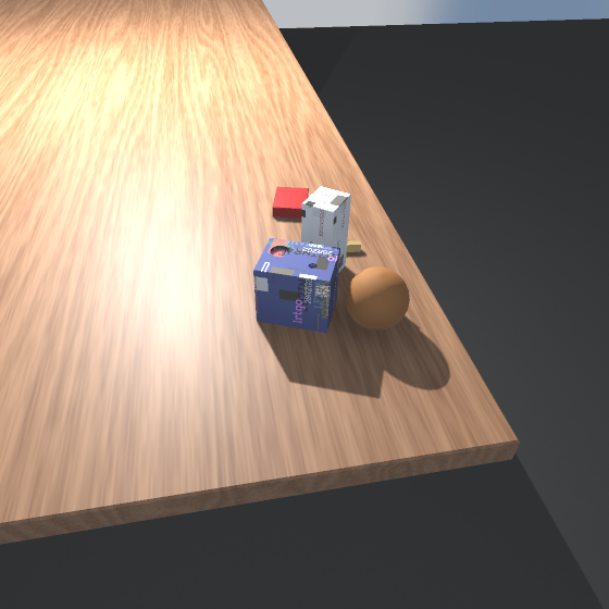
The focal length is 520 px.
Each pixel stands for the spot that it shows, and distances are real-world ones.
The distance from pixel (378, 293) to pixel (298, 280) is 8.1 centimeters.
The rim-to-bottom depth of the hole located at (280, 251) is 0.4 centimeters.
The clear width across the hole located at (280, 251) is 2.1 centimeters.
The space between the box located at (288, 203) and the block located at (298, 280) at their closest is 15.6 centimeters.
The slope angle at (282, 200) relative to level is 0°.
